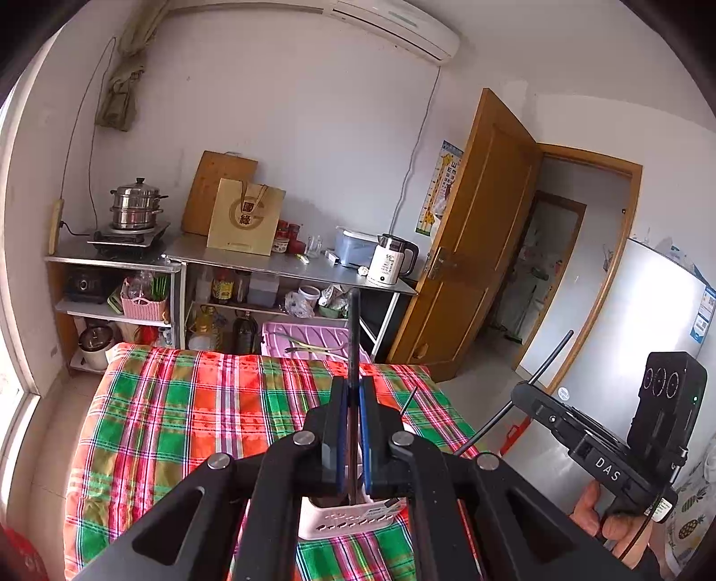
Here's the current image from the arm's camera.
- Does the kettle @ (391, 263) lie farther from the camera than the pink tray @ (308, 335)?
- No
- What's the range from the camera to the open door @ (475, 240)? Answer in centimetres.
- 144.7 centimetres
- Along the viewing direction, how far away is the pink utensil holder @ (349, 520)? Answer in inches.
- 10.5 inches
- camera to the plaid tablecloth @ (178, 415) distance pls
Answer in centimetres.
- 36.6 centimetres
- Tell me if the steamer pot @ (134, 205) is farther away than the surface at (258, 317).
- No
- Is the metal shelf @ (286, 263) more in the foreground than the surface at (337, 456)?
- No
